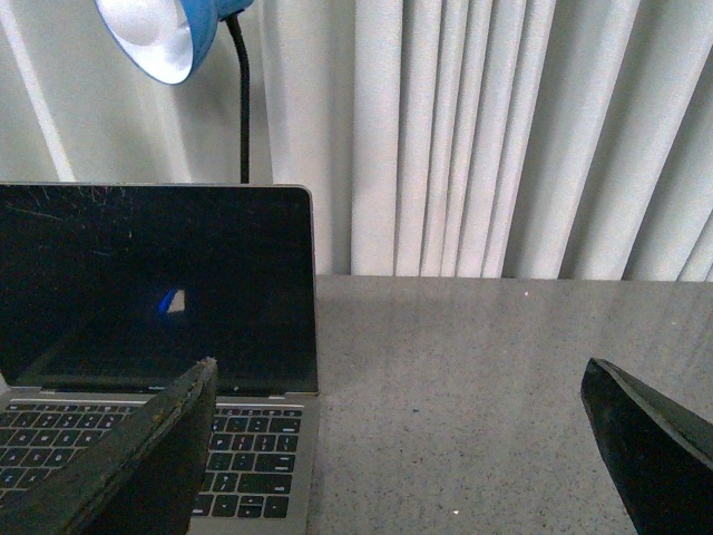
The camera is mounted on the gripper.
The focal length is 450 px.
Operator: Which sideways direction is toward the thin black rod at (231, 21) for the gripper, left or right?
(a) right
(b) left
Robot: b
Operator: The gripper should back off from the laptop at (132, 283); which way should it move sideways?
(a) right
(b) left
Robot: a
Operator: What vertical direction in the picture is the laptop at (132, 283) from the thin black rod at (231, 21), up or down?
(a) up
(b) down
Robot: b
